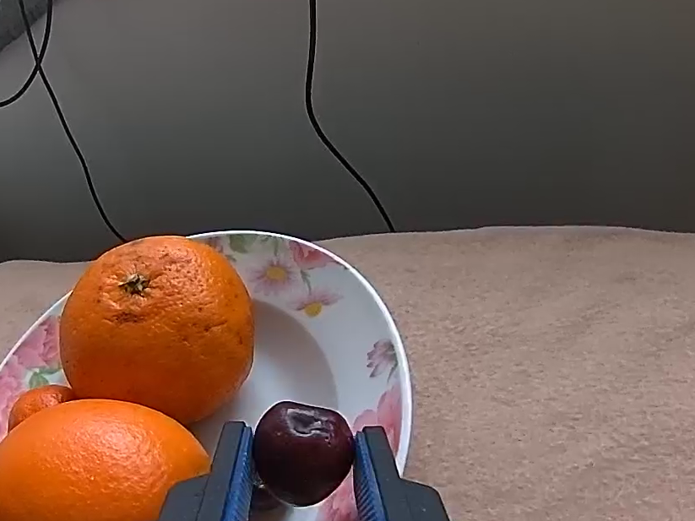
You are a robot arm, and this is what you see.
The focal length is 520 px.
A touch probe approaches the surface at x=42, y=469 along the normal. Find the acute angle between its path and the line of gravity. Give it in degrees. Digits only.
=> 5
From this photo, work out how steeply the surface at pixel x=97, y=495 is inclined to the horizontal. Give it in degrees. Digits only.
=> 32
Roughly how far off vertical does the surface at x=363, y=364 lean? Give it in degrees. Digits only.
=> 53
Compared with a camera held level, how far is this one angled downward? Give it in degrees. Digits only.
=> 41
